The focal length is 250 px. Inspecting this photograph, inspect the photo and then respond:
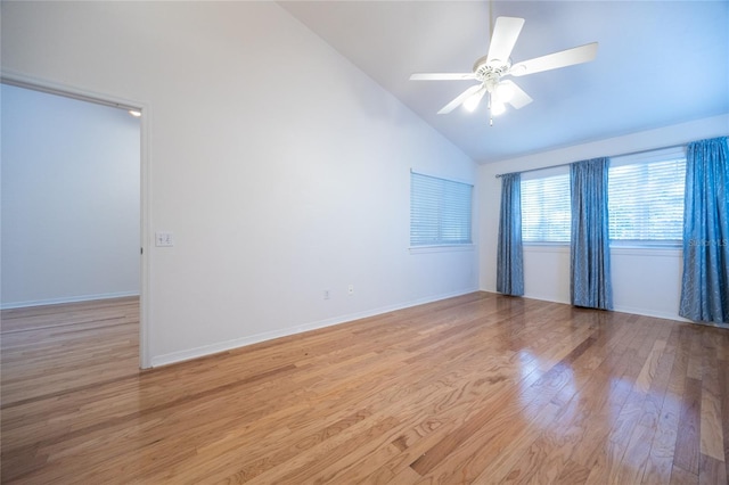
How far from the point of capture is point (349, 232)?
327cm

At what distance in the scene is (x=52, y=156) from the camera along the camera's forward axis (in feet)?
12.5

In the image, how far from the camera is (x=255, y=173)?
2.57m

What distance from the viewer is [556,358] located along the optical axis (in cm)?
224

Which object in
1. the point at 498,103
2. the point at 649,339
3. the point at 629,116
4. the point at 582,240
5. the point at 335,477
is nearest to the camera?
the point at 335,477

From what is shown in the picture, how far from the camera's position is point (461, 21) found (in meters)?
2.42

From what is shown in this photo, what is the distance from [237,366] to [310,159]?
2.21 metres

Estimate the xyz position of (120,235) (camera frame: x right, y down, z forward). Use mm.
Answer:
(-4269, -129, 4395)

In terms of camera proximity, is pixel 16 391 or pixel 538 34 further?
pixel 538 34

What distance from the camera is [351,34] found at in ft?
9.39

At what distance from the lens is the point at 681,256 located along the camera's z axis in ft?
10.5

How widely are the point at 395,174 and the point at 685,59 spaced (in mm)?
2993

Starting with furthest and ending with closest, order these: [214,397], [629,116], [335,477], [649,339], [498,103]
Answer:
[629,116], [649,339], [498,103], [214,397], [335,477]

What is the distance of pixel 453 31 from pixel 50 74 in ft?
11.0

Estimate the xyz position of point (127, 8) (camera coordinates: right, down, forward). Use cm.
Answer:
(-188, -185, 199)

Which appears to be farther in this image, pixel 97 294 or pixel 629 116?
pixel 97 294

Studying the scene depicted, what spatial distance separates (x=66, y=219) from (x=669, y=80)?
8037 millimetres

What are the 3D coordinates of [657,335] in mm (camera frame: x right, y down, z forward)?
(3236, 1024, 2775)

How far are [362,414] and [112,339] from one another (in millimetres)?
2822

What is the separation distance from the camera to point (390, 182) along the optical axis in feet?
12.2

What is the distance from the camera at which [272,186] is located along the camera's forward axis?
2686 mm

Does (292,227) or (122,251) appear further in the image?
(122,251)

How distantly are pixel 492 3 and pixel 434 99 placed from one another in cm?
137
